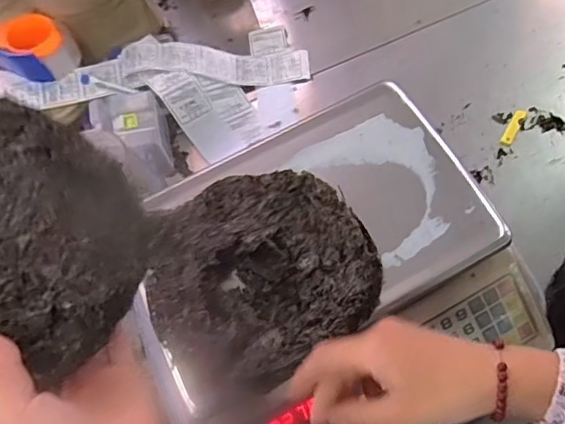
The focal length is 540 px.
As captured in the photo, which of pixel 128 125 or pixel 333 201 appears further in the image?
pixel 128 125

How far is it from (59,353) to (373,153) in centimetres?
33.1

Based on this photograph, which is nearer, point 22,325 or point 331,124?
point 22,325

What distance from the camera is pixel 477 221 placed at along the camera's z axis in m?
0.480

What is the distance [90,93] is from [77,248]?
70.6 cm

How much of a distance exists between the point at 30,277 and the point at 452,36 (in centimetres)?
87.3

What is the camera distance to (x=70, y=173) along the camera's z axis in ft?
1.219

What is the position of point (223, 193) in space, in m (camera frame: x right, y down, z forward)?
(-0.049, -0.015, 0.534)

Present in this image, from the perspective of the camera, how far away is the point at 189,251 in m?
0.527

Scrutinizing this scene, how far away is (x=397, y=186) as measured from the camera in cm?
69.1

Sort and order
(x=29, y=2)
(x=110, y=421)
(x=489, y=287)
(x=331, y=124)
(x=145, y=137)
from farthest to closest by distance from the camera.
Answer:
1. (x=29, y=2)
2. (x=145, y=137)
3. (x=331, y=124)
4. (x=489, y=287)
5. (x=110, y=421)

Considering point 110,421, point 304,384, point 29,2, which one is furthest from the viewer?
point 29,2

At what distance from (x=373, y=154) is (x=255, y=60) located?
58.9 cm

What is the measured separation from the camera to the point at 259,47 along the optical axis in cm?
109.0

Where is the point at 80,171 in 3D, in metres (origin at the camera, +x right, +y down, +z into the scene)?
(-0.120, -0.023, 0.371)

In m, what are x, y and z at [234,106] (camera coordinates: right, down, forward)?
(-0.072, -0.182, 1.006)

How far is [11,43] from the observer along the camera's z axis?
1021 mm

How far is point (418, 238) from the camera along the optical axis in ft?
1.609

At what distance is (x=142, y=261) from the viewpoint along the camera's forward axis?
0.360 metres

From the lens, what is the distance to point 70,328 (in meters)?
0.345

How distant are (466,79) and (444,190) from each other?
524mm

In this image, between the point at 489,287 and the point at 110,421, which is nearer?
the point at 110,421

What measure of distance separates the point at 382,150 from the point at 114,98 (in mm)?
577
